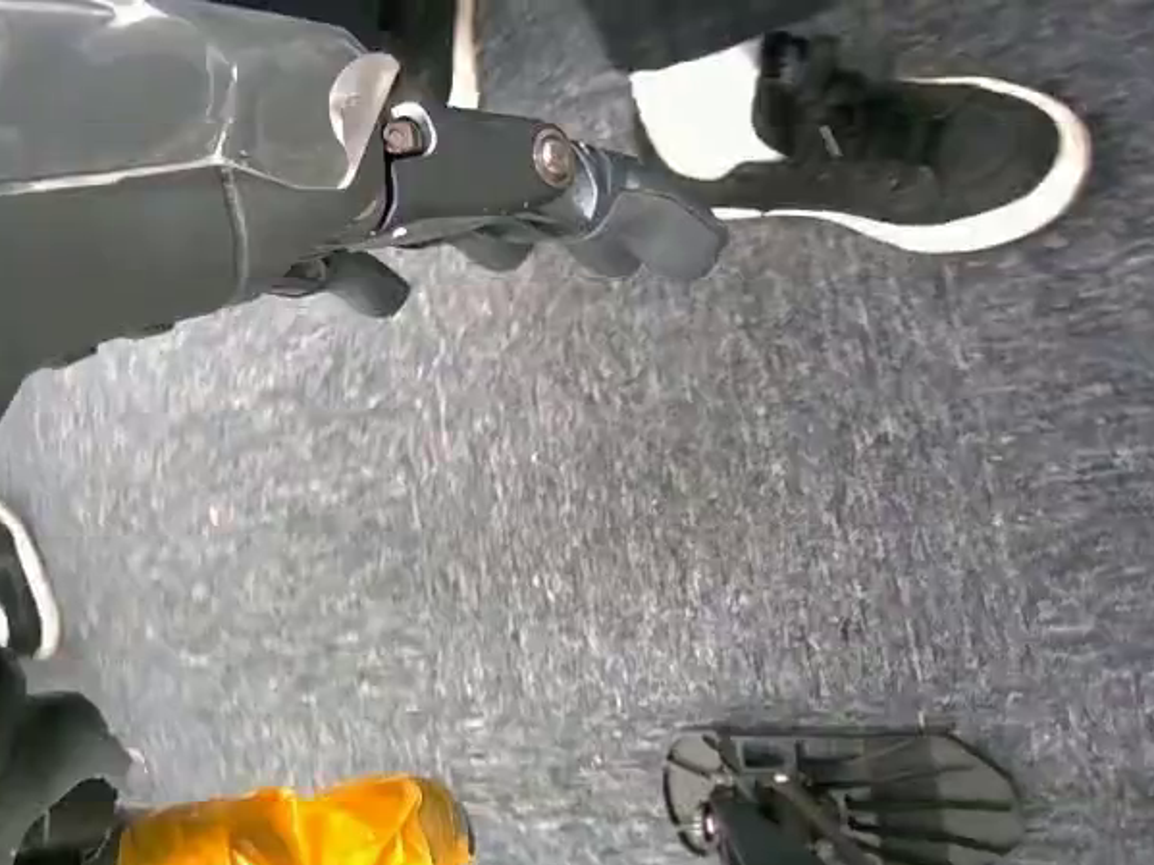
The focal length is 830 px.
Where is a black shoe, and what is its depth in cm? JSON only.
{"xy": [939, 162], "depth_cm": 47.5}
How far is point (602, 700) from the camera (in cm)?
67.5
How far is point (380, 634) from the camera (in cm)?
80.9
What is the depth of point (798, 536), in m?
0.59
